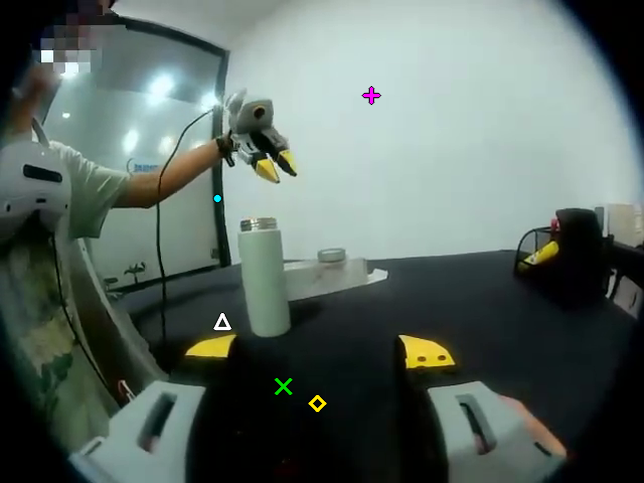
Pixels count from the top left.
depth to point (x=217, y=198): 108.5 centimetres
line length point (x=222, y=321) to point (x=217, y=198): 94.1 centimetres
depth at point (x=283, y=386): 16.7 centimetres
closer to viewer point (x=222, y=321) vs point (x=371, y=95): Point (x=222, y=321)
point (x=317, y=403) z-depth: 14.3 centimetres
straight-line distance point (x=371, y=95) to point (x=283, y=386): 89.7 centimetres
